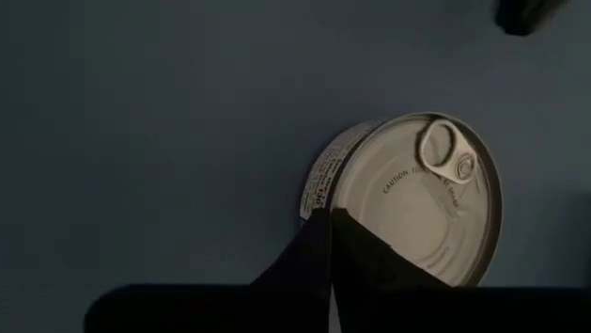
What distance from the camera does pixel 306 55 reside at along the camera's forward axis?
12.6 cm

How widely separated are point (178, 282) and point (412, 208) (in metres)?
0.095

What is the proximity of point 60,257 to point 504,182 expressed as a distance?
0.209 metres

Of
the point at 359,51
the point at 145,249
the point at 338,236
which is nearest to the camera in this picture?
the point at 338,236

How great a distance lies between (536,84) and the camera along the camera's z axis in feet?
0.569

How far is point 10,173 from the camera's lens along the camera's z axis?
95 mm

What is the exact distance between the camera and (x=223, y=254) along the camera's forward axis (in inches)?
4.70

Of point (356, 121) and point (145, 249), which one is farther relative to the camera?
point (356, 121)

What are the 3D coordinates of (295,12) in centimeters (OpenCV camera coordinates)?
(0.0, -6.2, 12.3)

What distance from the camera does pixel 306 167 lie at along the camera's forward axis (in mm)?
129

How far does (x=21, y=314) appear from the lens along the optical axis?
98 millimetres

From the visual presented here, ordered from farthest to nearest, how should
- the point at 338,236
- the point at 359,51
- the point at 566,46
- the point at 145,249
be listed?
the point at 566,46 → the point at 359,51 → the point at 145,249 → the point at 338,236

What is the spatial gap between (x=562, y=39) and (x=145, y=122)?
9.04 inches

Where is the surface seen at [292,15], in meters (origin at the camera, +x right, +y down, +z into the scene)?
(-0.001, -0.061, 0.123)

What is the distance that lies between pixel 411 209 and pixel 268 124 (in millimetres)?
67

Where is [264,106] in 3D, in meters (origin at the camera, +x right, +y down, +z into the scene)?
(-0.012, -0.024, 0.121)

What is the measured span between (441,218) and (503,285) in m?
0.091

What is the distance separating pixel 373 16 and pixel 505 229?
0.140 m

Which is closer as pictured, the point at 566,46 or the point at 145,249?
the point at 145,249

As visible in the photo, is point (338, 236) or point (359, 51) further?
point (359, 51)

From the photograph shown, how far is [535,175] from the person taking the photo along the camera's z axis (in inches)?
7.02

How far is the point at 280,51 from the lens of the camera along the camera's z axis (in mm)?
122

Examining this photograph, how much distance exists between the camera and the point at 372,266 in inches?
2.52
